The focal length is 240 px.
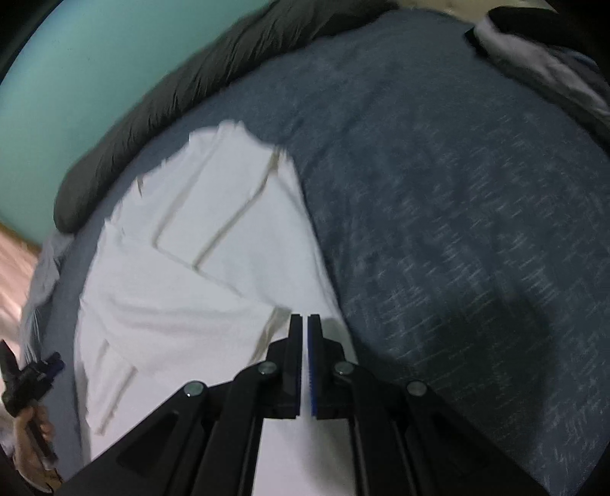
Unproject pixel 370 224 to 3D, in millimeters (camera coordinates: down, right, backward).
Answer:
(-25, 46, -155)

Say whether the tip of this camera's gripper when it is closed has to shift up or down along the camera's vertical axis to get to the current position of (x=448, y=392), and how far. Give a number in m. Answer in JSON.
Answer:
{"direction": "down", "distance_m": 0.031}

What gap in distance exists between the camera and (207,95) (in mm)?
614

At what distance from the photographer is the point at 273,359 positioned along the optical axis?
3.52 inches

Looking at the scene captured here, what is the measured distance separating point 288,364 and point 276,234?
11.2 cm

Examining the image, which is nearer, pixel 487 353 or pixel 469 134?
pixel 487 353

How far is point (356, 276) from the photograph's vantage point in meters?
0.145

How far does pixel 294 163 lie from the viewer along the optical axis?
22.1 centimetres

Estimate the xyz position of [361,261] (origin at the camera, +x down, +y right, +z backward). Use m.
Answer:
(0.000, 0.038, -0.147)

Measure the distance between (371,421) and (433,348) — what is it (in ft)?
0.237

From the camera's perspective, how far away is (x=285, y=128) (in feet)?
0.867

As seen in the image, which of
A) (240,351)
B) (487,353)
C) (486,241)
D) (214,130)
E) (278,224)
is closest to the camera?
(487,353)

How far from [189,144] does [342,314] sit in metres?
0.453

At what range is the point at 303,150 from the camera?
22.3 cm

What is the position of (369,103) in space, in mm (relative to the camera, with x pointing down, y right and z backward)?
(-183, 78, -220)

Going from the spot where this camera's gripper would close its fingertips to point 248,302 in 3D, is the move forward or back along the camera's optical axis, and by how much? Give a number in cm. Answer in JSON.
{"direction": "forward", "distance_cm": 3.3}

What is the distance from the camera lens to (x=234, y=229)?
0.667 feet

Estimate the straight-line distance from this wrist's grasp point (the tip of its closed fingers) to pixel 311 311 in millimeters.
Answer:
13

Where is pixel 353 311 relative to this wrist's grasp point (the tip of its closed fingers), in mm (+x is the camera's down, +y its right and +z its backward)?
(-6, 29, -7)

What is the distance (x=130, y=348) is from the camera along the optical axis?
0.647 ft

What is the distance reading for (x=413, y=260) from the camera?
0.429ft

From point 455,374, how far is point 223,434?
0.111 meters

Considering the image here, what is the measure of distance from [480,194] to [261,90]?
0.494m

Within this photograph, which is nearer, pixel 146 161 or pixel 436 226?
pixel 436 226

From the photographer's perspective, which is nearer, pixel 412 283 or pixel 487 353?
pixel 487 353

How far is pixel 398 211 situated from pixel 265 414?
143 mm

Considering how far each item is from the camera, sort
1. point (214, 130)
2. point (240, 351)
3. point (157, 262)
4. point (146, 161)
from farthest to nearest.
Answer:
point (146, 161) > point (214, 130) > point (157, 262) > point (240, 351)
